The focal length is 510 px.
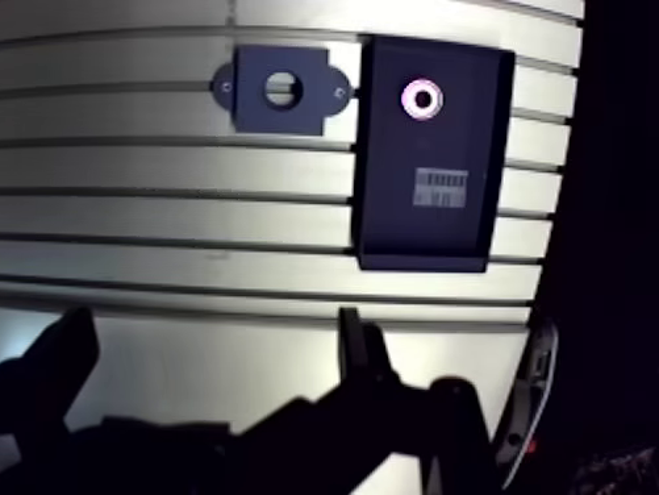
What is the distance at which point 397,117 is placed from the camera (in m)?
0.433

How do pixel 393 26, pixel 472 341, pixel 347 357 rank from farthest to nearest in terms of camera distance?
1. pixel 472 341
2. pixel 393 26
3. pixel 347 357

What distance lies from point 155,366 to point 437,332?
304mm

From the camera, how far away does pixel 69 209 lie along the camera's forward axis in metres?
0.450

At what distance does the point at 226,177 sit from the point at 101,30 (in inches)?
7.19

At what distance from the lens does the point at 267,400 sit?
53.9 cm

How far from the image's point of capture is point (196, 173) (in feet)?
1.467

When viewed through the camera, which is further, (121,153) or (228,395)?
(228,395)

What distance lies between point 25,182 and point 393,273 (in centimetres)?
38.2

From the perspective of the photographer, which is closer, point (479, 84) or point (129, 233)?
point (479, 84)

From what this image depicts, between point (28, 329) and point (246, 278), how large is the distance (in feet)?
0.852

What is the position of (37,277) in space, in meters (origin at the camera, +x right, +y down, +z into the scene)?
(-0.315, 0.031, 0.479)

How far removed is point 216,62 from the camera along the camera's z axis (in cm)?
41.1

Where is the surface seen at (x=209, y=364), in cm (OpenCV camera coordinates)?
(-12.7, 12.4, 51.7)

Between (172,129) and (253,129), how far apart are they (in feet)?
0.260

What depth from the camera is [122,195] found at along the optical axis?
1.485ft

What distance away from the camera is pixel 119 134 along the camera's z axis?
0.432 m

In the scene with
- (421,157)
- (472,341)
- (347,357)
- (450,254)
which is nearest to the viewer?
(347,357)

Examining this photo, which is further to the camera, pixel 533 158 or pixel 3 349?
pixel 3 349

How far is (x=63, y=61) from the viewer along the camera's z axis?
39.6 cm

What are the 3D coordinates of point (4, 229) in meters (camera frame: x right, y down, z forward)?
(-0.340, -0.021, 0.450)

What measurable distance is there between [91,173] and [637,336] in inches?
79.19

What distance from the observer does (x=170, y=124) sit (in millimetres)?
428
